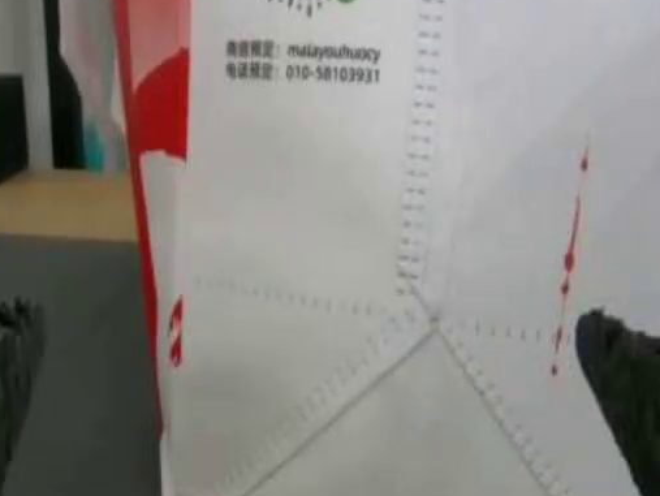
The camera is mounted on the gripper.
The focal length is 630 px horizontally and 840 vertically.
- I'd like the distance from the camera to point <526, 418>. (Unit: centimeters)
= 23.1
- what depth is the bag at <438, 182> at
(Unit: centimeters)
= 22.2
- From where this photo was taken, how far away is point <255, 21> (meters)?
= 0.225
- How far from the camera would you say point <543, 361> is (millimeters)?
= 227
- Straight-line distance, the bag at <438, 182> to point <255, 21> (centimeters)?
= 7.5
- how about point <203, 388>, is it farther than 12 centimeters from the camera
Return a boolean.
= true
